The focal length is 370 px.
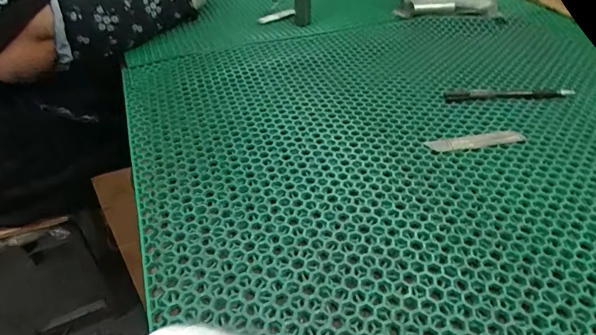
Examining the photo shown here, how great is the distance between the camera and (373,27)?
647 millimetres

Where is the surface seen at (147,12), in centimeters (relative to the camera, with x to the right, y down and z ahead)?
(-22.9, -23.6, 57.0)

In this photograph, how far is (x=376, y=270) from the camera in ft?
0.93

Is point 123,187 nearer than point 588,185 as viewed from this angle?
No

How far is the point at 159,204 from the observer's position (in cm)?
34.1

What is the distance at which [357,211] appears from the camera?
32.6cm

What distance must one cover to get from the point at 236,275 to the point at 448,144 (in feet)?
0.84

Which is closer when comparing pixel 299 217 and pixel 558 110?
pixel 299 217

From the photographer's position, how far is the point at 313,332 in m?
0.25

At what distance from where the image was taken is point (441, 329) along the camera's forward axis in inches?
9.77

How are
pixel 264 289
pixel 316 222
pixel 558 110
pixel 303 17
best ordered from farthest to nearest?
pixel 303 17 → pixel 558 110 → pixel 316 222 → pixel 264 289

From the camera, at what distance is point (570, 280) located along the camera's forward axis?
0.27m

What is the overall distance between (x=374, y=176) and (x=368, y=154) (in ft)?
0.11

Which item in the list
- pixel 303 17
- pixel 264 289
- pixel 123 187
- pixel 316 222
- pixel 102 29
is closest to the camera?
pixel 264 289

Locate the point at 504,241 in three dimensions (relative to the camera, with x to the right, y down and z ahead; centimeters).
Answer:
(16.5, 5.9, 29.9)

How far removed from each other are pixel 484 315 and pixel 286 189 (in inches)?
7.35

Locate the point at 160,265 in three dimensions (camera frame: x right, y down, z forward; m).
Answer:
(-0.107, 0.076, 0.293)

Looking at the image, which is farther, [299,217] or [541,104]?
[541,104]

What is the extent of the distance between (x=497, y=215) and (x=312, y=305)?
17.9cm

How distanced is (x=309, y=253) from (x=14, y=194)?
0.65 meters

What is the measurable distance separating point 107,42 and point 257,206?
38.2 cm

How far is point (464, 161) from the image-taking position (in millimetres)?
371

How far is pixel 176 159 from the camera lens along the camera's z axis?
38.8 cm
